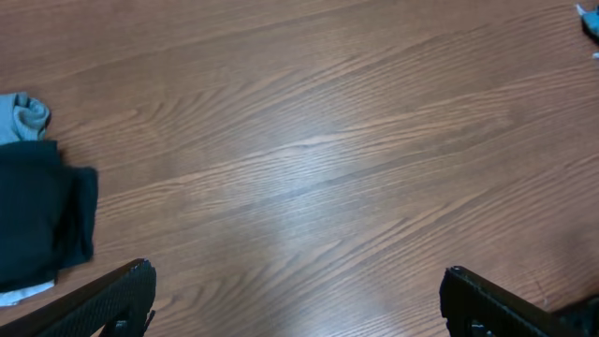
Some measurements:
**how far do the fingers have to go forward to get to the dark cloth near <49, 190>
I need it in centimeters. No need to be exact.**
23 cm

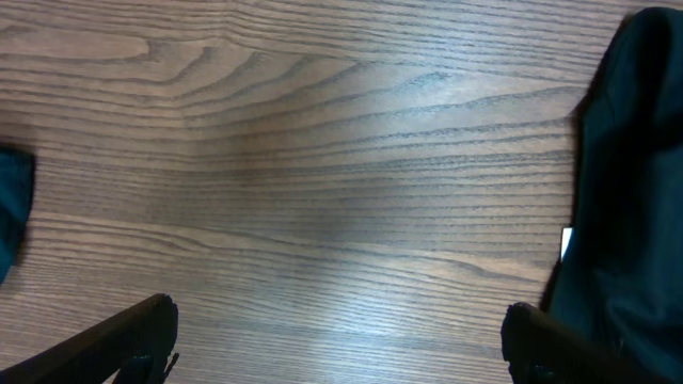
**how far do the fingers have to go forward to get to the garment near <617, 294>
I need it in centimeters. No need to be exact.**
12 cm

